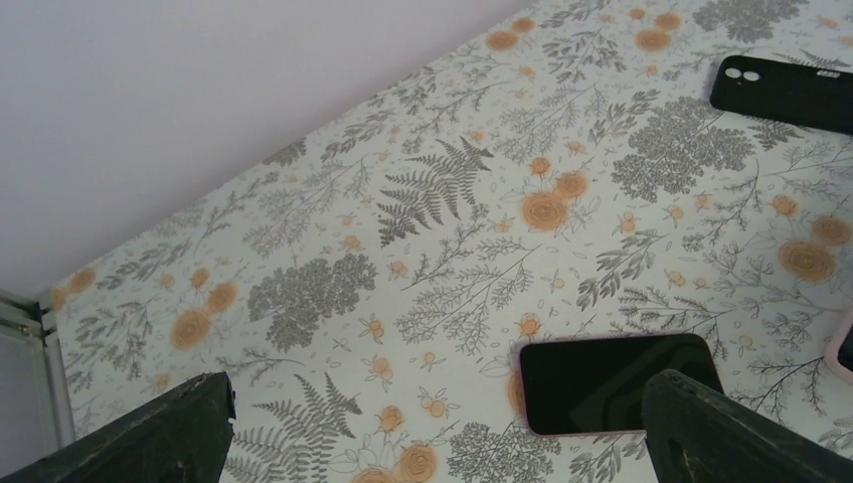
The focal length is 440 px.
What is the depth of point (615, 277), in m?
0.383
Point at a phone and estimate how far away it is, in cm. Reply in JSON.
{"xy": [584, 376], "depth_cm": 33.9}
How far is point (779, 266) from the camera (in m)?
0.366
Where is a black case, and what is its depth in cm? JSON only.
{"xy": [801, 95], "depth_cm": 44.2}
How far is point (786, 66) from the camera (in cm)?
46.0
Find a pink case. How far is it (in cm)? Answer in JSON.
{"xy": [830, 352], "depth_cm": 32.5}
